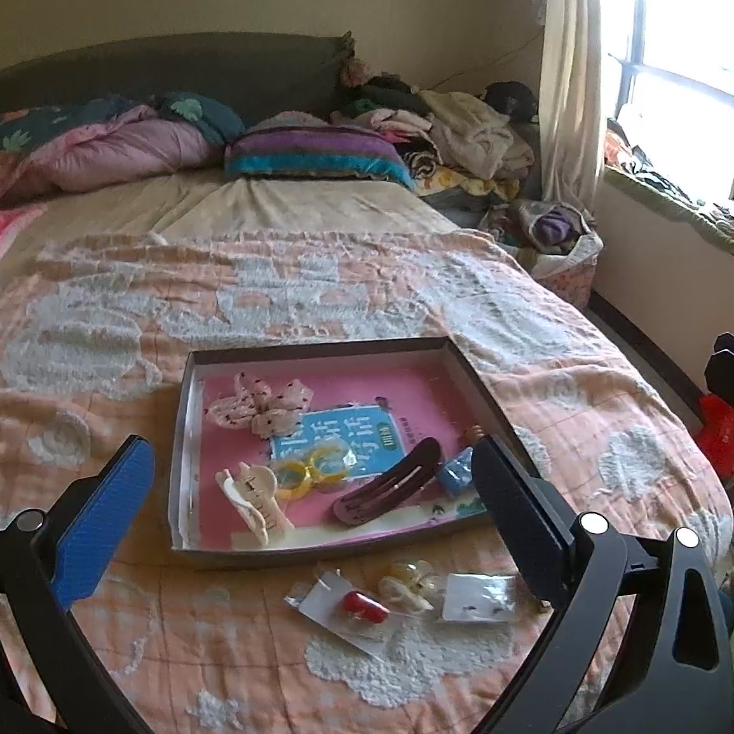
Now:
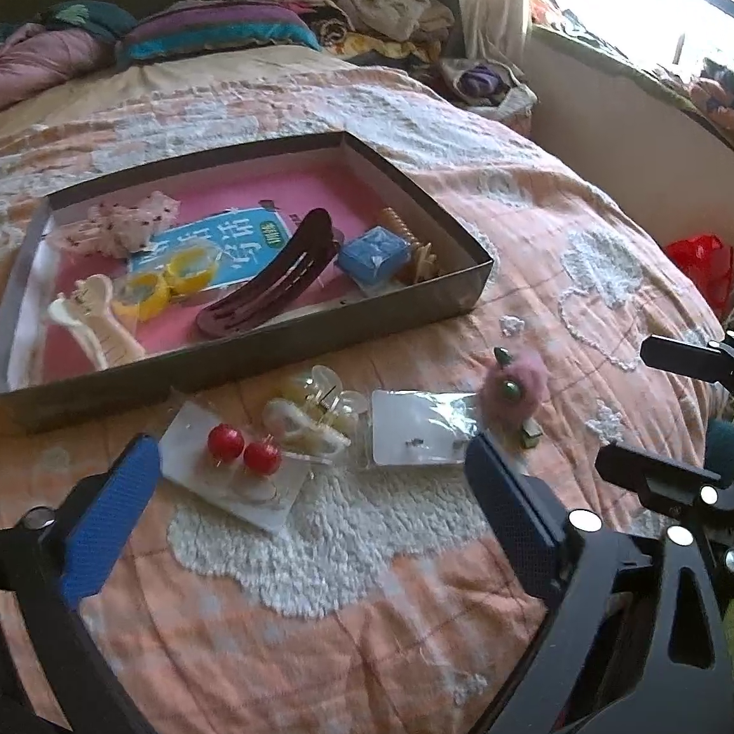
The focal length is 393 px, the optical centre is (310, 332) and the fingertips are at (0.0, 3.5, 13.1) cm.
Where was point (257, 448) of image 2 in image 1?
[374, 608]
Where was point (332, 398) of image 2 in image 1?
[425, 580]
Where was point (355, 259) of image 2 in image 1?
[450, 475]
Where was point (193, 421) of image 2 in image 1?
[331, 585]
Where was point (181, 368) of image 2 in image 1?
[326, 552]
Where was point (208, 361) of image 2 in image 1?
[345, 549]
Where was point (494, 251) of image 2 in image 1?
[548, 462]
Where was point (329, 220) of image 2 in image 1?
[439, 450]
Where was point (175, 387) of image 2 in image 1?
[319, 560]
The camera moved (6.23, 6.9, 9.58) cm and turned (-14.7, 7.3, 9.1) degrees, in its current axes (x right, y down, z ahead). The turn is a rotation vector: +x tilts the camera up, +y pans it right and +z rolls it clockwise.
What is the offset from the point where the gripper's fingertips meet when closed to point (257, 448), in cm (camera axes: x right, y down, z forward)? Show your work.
Same point in image 1: (374, 608)
Lens distortion: too large to triangulate
Depth ≈ 16.8 cm
Right of the camera ≈ -2.4 cm
Down from the camera ≈ 5.2 cm
Offset = (right, down, depth) − fingertips = (-2.4, 5.2, 16.8) − (0.0, 3.5, 13.1) = (-2.4, 1.7, 3.7) cm
Between the fingers? no
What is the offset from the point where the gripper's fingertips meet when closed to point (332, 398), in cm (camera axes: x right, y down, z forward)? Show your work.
Same point in image 1: (425, 580)
Lens distortion: too large to triangulate
Depth ≈ 18.1 cm
Right of the camera = (x − centre x) × depth / focal length = (332 − 310) × 18.1 / 393 = 1.0 cm
Down from the camera = (y − centre y) × depth / focal length = (398 − 332) × 18.1 / 393 = 3.0 cm
Offset = (right, down, depth) − fingertips = (1.0, 3.0, 18.1) − (0.0, 3.5, 13.1) = (1.0, -0.5, 5.0) cm
Between the fingers? no
